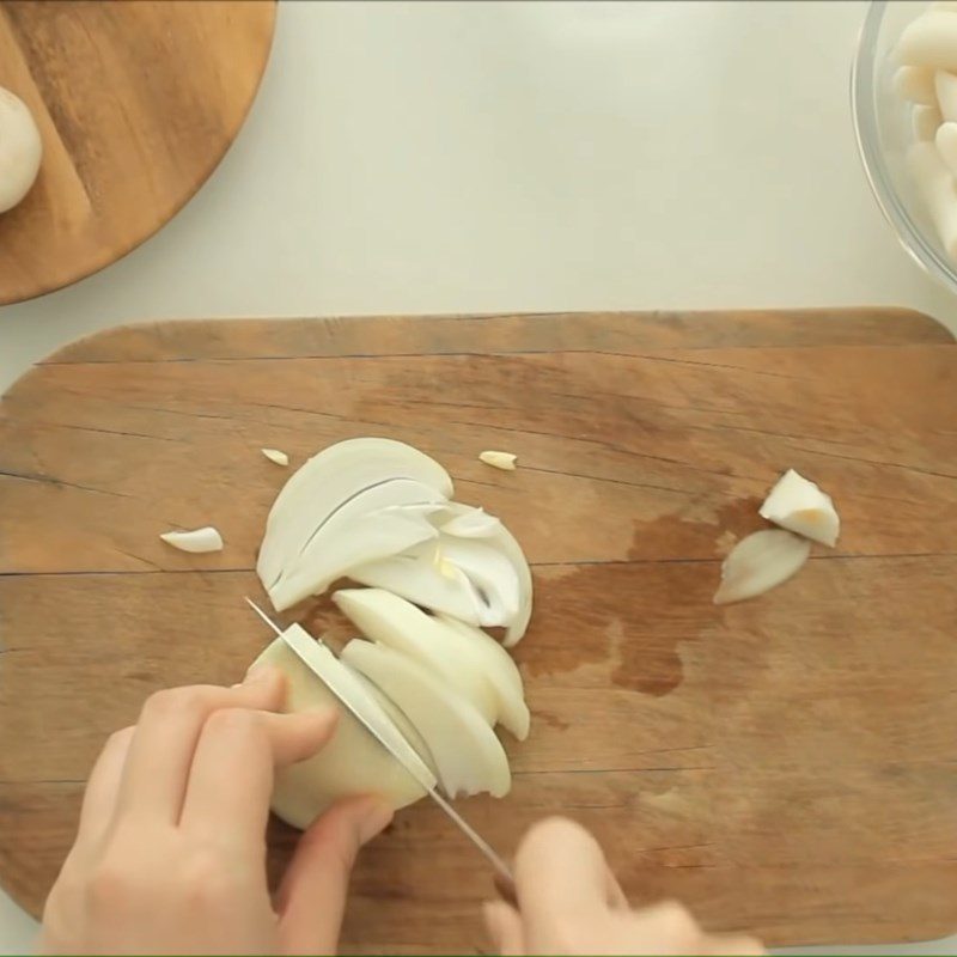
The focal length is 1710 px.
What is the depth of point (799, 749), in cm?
63.6
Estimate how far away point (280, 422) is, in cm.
65.6
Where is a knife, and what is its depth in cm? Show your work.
Position in the image: (412, 768)
Edge pixels: (249, 598), (514, 900)
Size in the image = √((514 - 249)² + (900 - 598)²) = 402 px
Actual size ≈ 14.5 cm
Depth = focal length · actual size / size in the image = 1710 · 14.5 / 402 = 61.7 cm
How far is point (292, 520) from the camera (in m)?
0.639
